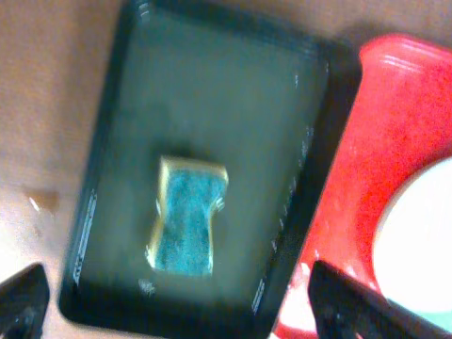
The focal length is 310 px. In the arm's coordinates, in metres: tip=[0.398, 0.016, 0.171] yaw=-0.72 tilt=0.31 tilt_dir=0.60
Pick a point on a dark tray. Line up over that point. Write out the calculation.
Dark tray: at (229, 93)
Where the gripper would land: (164, 181)
Offset right in the image ≈ 0.056 m
Offset up in the image ≈ 0.073 m
Image right, in the arm's axes = (cos(yaw), sin(yaw)) = (cos(-0.72), sin(-0.72)) = (0.752, -0.659)
Image up, in the arm's axes = (-sin(yaw), cos(yaw)) = (0.659, 0.752)
Move = offset right × image right + offset up × image up = 0.056 × (0.752, -0.659) + 0.073 × (0.659, 0.752) = (0.090, 0.018) m
Goal = tip + move = (0.398, 0.016) + (0.090, 0.018) = (0.488, 0.034) m
Distance to move = √(0.090² + 0.018²) = 0.092 m
Already lined up (within 0.02 m)? 0.092 ≥ 0.02, so no
